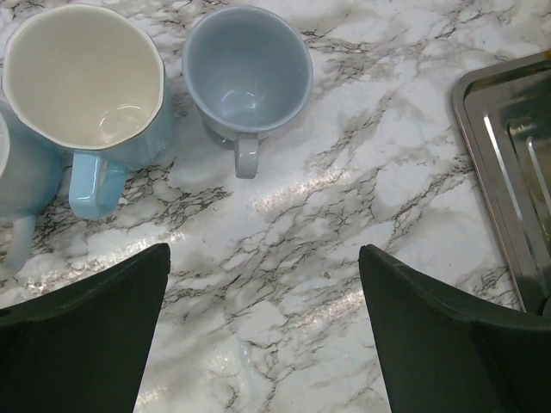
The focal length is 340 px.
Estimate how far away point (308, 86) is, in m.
0.226
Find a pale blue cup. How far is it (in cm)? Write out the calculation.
Location: (245, 60)
Endpoints: (199, 112), (310, 56)
Span in the image = √((310 - 199)² + (112 - 56)²) = 124 px
Real span ≈ 8.4 cm
Distance from the camera = focal length · real span / span in the image = 340 · 8.4 / 124 = 23.0 cm
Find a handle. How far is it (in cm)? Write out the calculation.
Location: (92, 197)
Endpoints: (93, 219), (101, 157)
Span in the image = √((101 - 93)² + (219 - 157)²) = 63 px
Real span ≈ 3.7 cm
Distance from the camera = focal length · real span / span in the image = 340 · 3.7 / 63 = 20.0 cm
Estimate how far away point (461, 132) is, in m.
0.360
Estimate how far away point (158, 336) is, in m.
0.284
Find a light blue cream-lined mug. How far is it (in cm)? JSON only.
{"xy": [84, 79], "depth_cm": 22.0}
